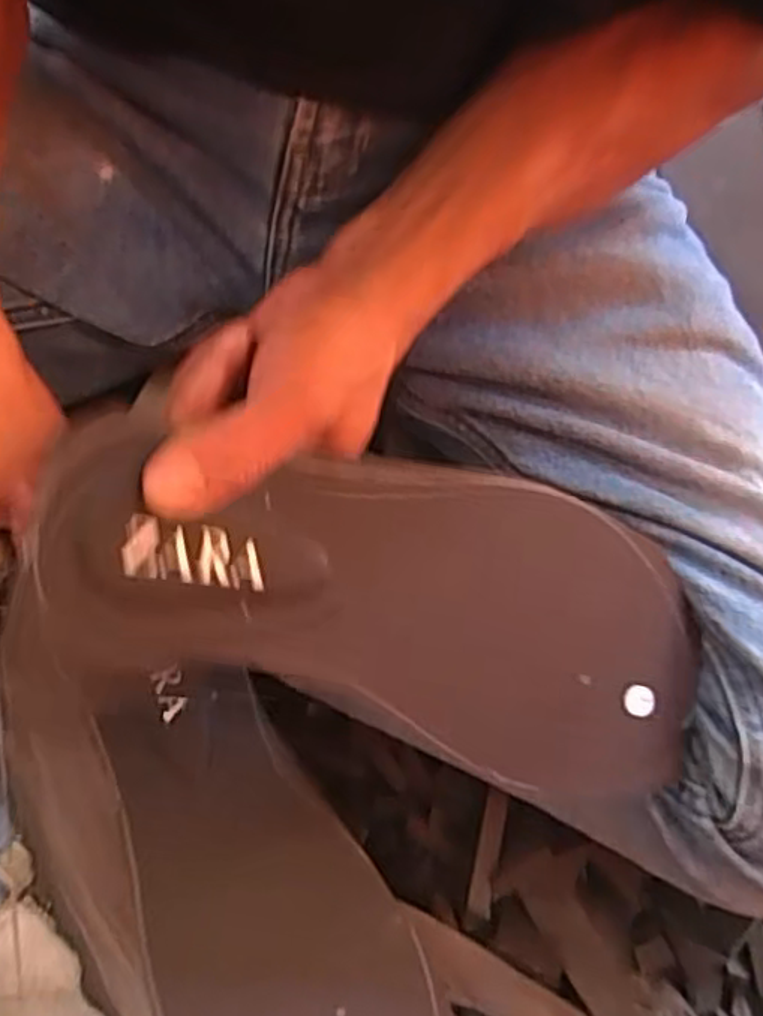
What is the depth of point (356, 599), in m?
0.30
